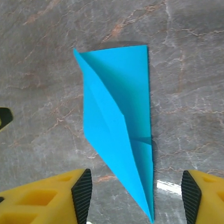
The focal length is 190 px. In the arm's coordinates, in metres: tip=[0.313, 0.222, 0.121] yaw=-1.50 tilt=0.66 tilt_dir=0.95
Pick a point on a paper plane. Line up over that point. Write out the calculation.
Paper plane: pixel (119, 126)
Going straight down, the gripper lands at: (193, 137)
Offset right in the picture ≈ -0.064 m
Offset up in the picture ≈ 0.010 m
Picture right, in the arm's axes = (cos(yaw), sin(yaw)) = (cos(-1.50), sin(-1.50)) = (0.071, -0.997)
Picture up, in the arm's axes = (-sin(yaw), cos(yaw)) = (0.997, 0.071)
Move = offset right * picture right + offset up * picture up = -0.064 * (0.071, -0.997) + 0.010 * (0.997, 0.071) = (0.005, 0.065) m
Target = tip + move = (0.313, 0.222) + (0.005, 0.065) = (0.318, 0.287) m
Length of the move = sqrt(0.005^2 + 0.065^2) = 0.065 m
Lined up before the move (within 0.02 m)? 0.065 >= 0.02, so no
